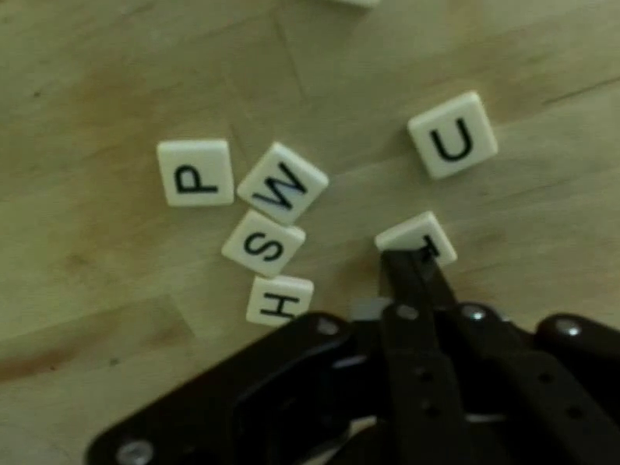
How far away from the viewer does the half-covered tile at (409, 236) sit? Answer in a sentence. The range from the camera to the half-covered tile at (409, 236) is 0.169 m.
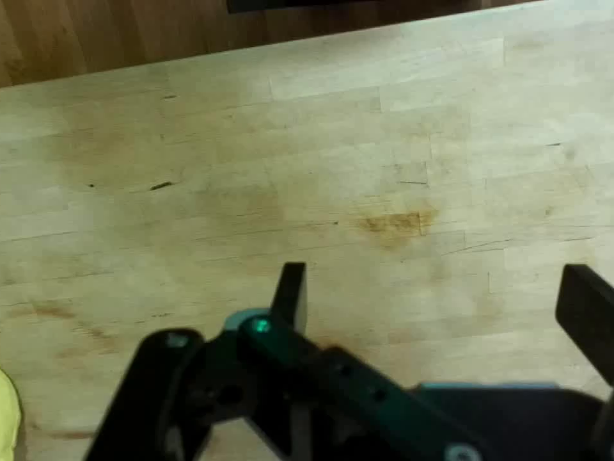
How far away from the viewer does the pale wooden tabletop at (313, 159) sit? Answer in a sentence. The range from the camera to the pale wooden tabletop at (313, 159) is 0.417 m.
